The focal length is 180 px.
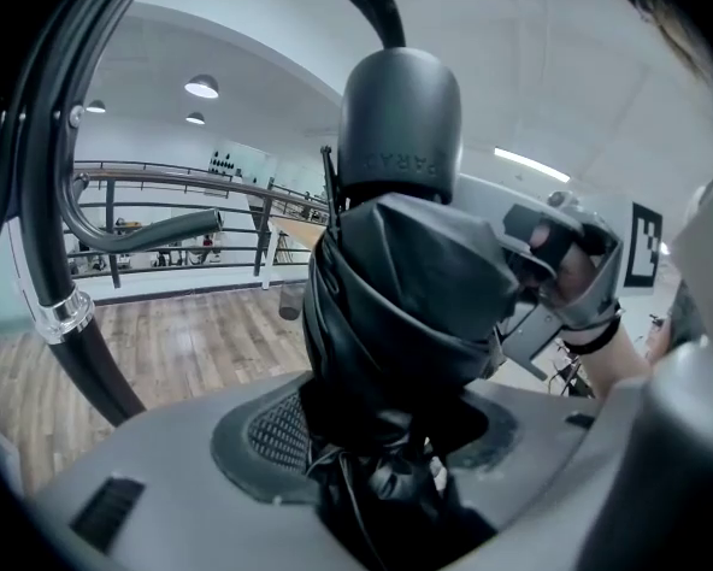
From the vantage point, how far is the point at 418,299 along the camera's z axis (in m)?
0.068

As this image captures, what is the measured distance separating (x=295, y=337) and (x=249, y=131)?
6.123 m

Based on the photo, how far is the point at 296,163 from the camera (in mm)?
5311

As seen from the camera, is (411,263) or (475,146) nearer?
(411,263)

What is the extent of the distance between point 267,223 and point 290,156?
211.20 inches

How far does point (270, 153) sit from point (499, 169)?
276.45 inches

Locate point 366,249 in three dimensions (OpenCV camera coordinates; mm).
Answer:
(4, -14, 72)

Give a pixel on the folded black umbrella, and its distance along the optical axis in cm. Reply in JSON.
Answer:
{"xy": [413, 272], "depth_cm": 6.6}

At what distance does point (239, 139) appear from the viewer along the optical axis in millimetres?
4193

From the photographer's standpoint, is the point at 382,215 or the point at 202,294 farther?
the point at 202,294

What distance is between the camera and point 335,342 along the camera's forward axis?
79 mm

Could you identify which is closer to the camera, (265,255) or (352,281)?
(352,281)

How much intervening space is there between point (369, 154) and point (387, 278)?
5.7 cm

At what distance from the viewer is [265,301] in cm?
169.6

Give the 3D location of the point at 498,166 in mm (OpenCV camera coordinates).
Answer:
(3033, -2560, 2801)

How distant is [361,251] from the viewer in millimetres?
72

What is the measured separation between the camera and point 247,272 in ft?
6.076

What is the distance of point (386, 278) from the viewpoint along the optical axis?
0.071 metres
